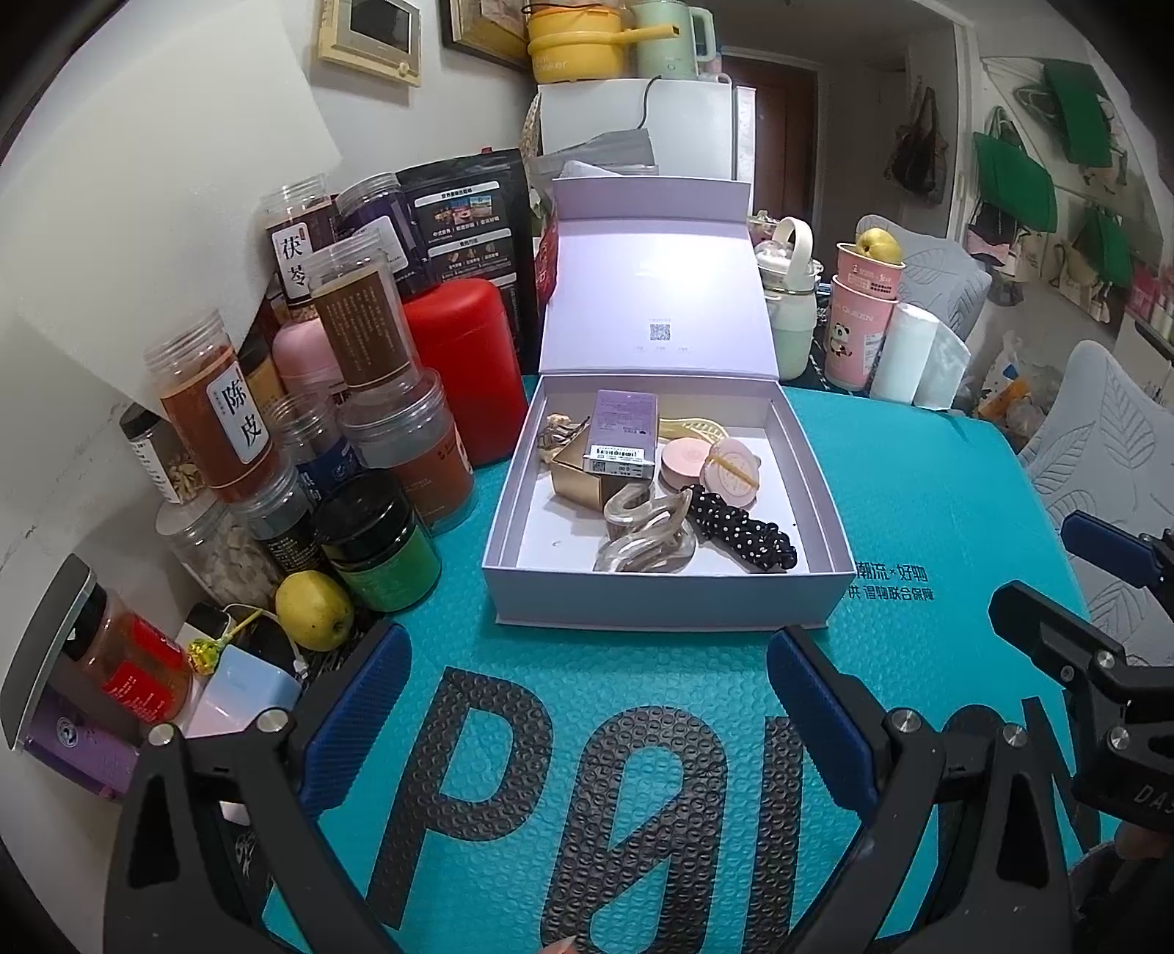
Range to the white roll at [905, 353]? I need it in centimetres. Approximately 40.8 centimetres.
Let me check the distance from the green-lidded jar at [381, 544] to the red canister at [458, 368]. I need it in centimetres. Approximately 15.4 centimetres.
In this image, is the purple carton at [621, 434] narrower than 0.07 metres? Yes.
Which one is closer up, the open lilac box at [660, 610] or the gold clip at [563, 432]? The open lilac box.
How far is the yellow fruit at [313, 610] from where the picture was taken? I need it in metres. Approximately 0.248 metres.
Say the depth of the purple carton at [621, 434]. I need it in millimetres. Approximately 329 millimetres.
